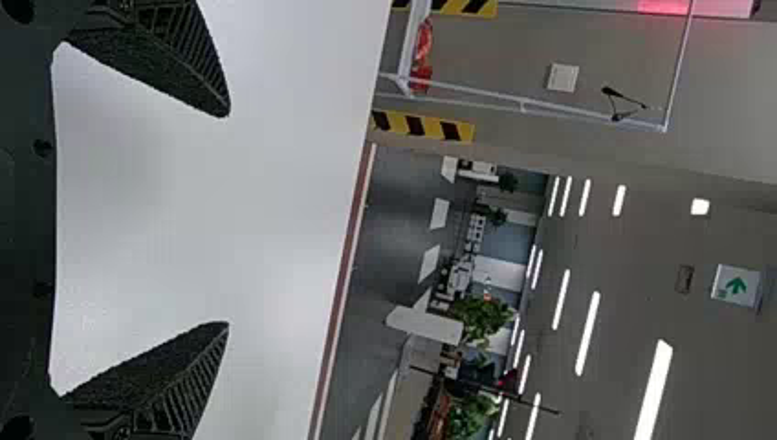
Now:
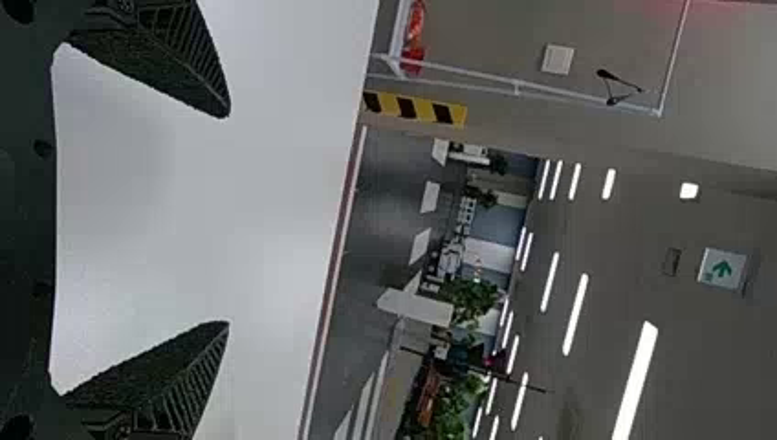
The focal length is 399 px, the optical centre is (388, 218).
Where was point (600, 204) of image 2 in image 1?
[610, 221]
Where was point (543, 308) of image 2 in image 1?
[555, 327]
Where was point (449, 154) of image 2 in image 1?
[458, 172]
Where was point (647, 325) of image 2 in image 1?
[662, 344]
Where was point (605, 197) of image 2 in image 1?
[616, 213]
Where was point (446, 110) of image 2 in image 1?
[453, 128]
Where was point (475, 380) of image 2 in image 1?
[486, 401]
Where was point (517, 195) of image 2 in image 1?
[527, 212]
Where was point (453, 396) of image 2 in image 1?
[464, 418]
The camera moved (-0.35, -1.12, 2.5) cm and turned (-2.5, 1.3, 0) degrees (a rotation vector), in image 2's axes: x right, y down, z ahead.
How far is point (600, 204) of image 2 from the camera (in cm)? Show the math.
In image 1: (610, 221)
Lens distortion: small
Corrected for the turn = (610, 221) rotated by (2.5, -1.3, 0) degrees = (598, 204)
Shift in x = 598 − 600 = -2 px, too small to triangulate
Depth ≈ 598.2 cm
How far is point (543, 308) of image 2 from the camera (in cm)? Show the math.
In image 1: (555, 327)
Lens distortion: small
Corrected for the turn = (555, 327) rotated by (2.5, -1.3, 0) degrees = (543, 308)
Shift in x = 543 − 543 = 0 px, too small to triangulate
Depth ≈ 794.9 cm
